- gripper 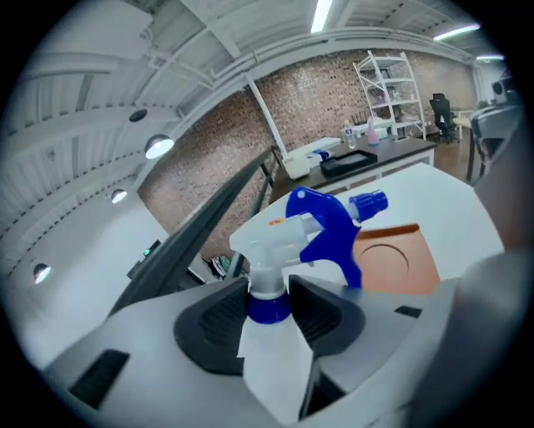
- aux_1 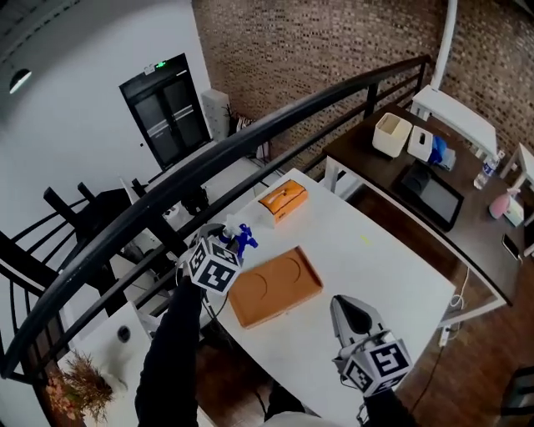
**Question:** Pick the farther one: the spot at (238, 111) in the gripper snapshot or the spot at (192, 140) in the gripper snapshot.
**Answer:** the spot at (192, 140) in the gripper snapshot

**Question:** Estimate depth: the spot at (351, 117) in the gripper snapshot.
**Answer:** about 2.67 m

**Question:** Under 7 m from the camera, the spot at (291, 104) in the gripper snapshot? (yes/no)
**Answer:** yes

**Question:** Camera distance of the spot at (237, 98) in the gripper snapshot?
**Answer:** about 2.74 m

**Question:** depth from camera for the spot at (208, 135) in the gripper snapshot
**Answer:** about 3.33 m

